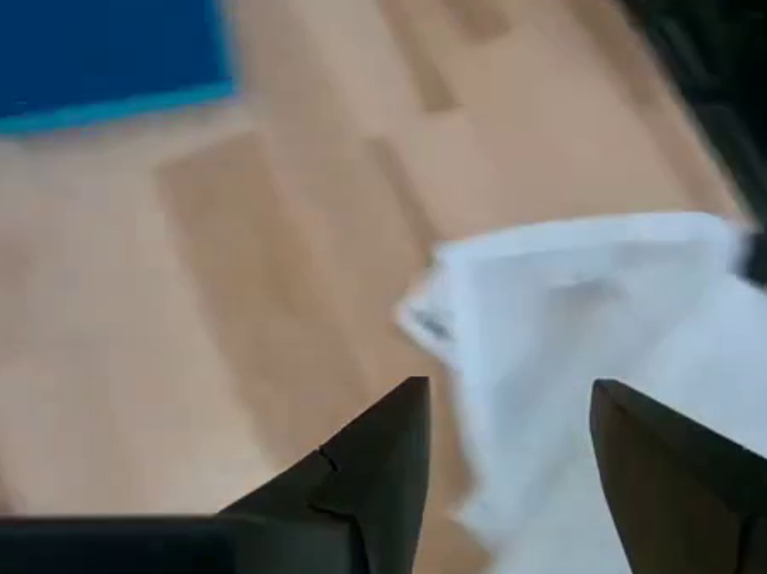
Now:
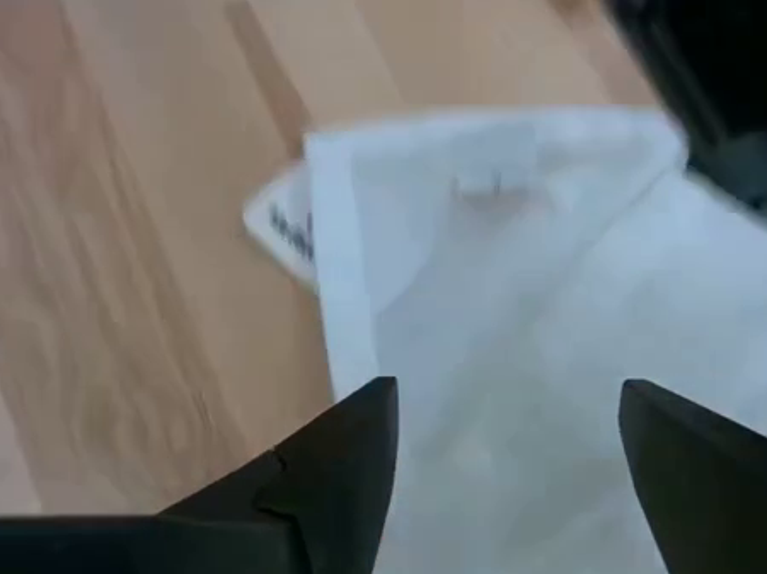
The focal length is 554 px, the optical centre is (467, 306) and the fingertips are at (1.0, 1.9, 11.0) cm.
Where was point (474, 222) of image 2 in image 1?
[569, 311]
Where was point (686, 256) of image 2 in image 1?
[739, 348]
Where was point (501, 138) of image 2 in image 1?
[587, 237]
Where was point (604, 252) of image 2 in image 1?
[671, 343]
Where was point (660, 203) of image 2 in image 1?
[714, 297]
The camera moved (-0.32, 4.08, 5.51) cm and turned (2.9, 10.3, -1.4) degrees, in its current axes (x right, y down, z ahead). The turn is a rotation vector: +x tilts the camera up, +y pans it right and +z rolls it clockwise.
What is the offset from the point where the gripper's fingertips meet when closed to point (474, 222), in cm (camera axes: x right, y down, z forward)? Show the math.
Match in image 1: (569, 311)
Lens distortion: small
Without the rotation = (569, 311) rotated by (-2.9, -10.3, 1.4) degrees = (468, 340)
Shift in y = 340 - 222 = 118 px
Pixels from centre = 340 - 306 = 34 px
Depth = (focal length × move down - pixels from centre × move ahead) / shift = (554 × 4.08 - 34 × 5.51) / 118 = (2260.32 - 187.34) / 118 = 2072.98 / 118 = 17.6 cm
Right of the camera = (x - centre x) × depth / focal length = (474 - 467) × 17.6 / 554 = 0.2 cm
Down from the camera = (y - centre y) × depth / focal length = (222 - 306) × 17.6 / 554 = -2.7 cm
Offset = (right, down, depth) - fingertips = (0.2, -2.7, 17.6) - (1.0, 1.9, 11.0) = (-0.8, -4.6, 6.6) cm
Would the fingertips close on that exact spot? no
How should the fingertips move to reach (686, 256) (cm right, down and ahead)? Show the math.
Match in image 1: (739, 348)
Lens distortion: small
Without the rotation = (739, 348) rotated by (-2.9, -10.3, 1.4) degrees = (624, 378)
Shift in y = 378 - 256 = 122 px
Pixels from centre = 378 - 306 = 72 px
Depth = (focal length × move down - pixels from centre × move ahead) / shift = (554 × 4.08 - 72 × 5.51) / 122 = (2260.32 - 396.72) / 122 = 1863.6 / 122 = 15.3 cm
Right of the camera = (x - centre x) × depth / focal length = (686 - 467) × 15.3 / 554 = 6.0 cm
Down from the camera = (y - centre y) × depth / focal length = (256 - 306) × 15.3 / 554 = -1.4 cm
Offset = (right, down, depth) - fingertips = (6.0, -1.4, 15.3) - (1.0, 1.9, 11.0) = (5.0, -3.3, 4.3) cm
Would the fingertips close on that exact spot? no
